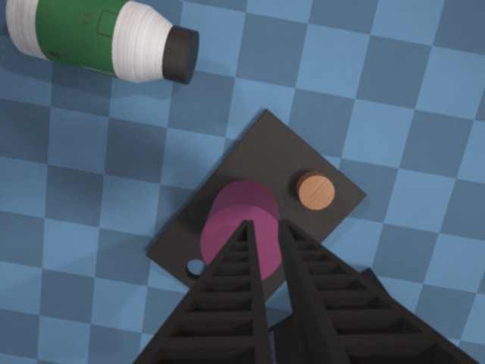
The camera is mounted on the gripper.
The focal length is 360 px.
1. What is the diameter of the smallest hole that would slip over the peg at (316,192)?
approximately 22 millimeters
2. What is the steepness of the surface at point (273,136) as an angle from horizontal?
approximately 0 degrees
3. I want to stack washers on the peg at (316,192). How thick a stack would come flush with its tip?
approximately 13 millimeters
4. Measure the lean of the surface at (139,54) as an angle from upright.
approximately 60 degrees
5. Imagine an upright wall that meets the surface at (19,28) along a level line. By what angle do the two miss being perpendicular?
approximately 25 degrees
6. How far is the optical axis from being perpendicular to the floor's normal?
approximately 77 degrees
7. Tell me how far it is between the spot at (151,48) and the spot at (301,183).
approximately 114 millimeters
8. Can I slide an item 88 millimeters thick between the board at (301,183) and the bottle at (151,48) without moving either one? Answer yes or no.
no
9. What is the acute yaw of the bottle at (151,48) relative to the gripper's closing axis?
approximately 15 degrees
